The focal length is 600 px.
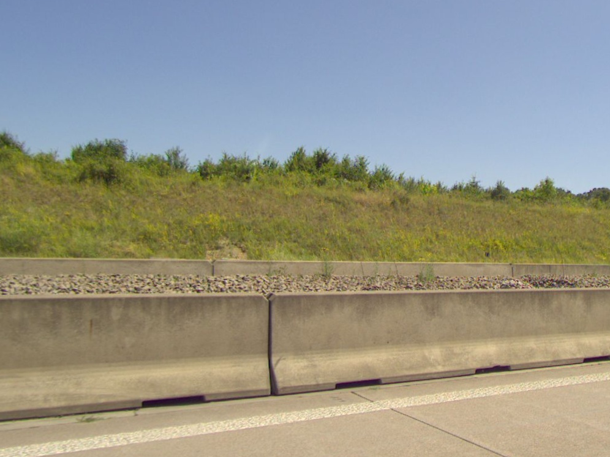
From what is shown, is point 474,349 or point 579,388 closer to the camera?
point 579,388

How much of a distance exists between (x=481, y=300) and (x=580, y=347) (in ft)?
6.11

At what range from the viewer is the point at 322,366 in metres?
6.61

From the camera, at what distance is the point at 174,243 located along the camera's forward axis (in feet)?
101

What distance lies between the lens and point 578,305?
27.9 ft

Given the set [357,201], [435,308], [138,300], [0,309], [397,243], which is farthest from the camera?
[357,201]

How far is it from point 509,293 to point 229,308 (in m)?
3.92

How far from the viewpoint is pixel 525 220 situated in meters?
44.7

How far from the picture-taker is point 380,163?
229 feet

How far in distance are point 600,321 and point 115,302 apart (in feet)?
22.4

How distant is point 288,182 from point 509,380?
3253 centimetres

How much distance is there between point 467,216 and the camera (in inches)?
1665

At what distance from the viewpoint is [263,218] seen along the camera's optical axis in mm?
34113

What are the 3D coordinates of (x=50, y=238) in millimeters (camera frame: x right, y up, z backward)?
(-10976, -451, -27430)

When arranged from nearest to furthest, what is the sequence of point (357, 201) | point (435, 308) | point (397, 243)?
1. point (435, 308)
2. point (397, 243)
3. point (357, 201)

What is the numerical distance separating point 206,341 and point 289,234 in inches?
1096

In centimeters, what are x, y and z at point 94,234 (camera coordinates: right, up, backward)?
(-966, -26, -2895)

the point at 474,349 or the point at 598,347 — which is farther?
the point at 598,347

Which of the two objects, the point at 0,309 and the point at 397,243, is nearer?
the point at 0,309

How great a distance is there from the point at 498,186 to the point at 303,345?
45971 mm

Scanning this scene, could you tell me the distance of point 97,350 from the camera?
5.81 m

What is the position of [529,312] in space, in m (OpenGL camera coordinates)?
(3.11, -1.13, -8.08)

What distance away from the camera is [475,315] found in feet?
25.1
